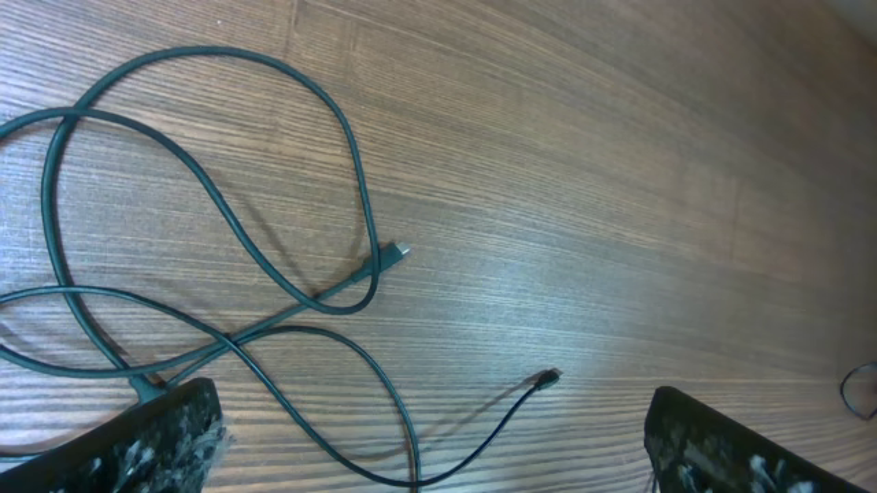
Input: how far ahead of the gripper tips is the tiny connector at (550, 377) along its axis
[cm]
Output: The tiny connector at (550, 377) is 19.7 centimeters ahead.
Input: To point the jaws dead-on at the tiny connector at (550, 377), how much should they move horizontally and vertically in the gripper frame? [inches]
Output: You'd move 3.4 inches right and 6.8 inches down.
